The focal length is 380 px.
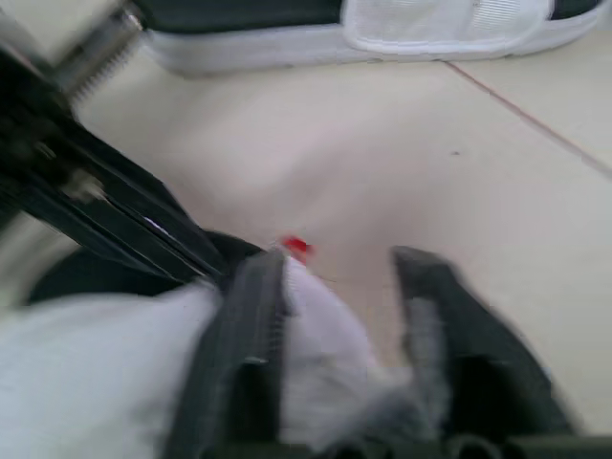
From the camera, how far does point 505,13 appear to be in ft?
0.611

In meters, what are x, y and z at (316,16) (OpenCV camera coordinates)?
(0.005, -0.111, 0.191)

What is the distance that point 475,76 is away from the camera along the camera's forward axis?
20.0 cm

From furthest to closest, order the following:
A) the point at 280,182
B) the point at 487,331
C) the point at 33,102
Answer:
the point at 280,182, the point at 33,102, the point at 487,331

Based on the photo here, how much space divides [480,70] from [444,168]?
73 mm

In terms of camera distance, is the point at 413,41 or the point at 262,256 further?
the point at 413,41

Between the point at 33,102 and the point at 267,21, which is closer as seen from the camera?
the point at 33,102

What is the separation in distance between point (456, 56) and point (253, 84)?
0.112 meters

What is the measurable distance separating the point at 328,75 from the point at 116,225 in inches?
5.42

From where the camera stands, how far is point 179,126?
0.184 meters

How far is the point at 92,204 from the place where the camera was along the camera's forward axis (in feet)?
0.373

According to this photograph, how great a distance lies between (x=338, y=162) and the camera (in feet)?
0.571

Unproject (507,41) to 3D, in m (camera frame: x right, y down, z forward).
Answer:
(0.109, -0.104, 0.200)

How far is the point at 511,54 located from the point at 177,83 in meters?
0.184

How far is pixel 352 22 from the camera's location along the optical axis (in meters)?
0.188

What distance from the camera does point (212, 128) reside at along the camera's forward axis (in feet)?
0.603

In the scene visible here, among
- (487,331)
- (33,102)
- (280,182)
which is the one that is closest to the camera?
(487,331)

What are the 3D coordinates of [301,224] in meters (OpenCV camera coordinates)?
(-0.002, -0.004, 0.159)

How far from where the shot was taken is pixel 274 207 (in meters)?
0.163

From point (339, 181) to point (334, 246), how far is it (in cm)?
3.3

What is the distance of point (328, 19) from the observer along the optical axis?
192mm

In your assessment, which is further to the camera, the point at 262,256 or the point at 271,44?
the point at 271,44

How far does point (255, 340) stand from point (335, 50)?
0.601 ft
